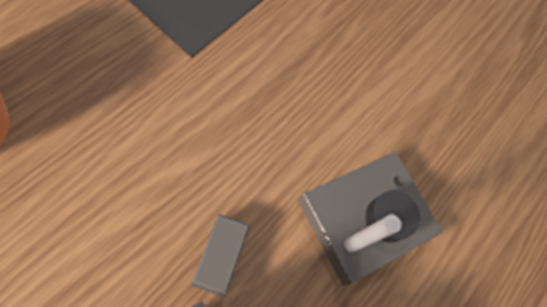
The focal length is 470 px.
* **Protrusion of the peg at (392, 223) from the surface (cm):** 6.4
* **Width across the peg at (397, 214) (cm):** 3.5
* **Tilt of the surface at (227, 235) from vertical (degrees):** 90
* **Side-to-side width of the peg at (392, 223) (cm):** 1.0
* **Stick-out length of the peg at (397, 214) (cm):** 1.4
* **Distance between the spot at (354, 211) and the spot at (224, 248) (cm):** 9.9
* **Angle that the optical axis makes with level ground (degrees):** 65
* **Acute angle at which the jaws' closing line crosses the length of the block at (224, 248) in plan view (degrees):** 74
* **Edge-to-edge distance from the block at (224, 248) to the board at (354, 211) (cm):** 4.7
